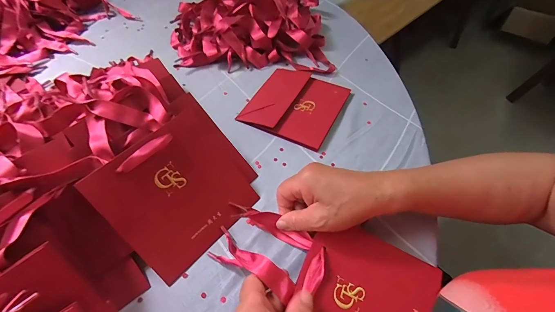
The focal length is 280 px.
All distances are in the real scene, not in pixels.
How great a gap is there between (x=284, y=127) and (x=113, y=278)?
27.6cm

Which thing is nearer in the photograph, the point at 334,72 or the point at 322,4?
the point at 334,72

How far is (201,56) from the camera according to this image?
1.712ft

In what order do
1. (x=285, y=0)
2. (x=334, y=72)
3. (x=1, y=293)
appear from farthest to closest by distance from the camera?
(x=285, y=0)
(x=334, y=72)
(x=1, y=293)

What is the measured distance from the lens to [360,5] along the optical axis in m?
1.413

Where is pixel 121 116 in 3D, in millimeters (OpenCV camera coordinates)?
(-172, -43, 312)

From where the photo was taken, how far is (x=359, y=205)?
27.9 centimetres

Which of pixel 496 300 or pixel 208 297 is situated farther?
pixel 208 297

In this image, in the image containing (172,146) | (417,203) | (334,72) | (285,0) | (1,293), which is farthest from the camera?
(285,0)

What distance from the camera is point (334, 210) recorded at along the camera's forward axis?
0.280 m

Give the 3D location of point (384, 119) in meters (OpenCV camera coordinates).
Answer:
(0.166, -0.057, 0.440)

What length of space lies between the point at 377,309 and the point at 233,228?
0.173 m

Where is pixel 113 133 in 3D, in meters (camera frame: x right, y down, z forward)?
(-0.183, -0.025, 0.317)

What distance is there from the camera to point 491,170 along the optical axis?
29.2 centimetres

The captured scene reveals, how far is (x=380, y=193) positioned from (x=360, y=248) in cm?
6.9

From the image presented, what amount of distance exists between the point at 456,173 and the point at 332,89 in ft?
0.777

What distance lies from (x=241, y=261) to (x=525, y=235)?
423 millimetres

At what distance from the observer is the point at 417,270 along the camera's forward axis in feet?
0.985

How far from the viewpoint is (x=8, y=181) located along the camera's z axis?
0.253 meters

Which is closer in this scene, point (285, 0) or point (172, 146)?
point (172, 146)

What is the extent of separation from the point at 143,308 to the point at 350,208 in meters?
0.231

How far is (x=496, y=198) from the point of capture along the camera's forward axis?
11.60 inches

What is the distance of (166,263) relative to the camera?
0.300 m
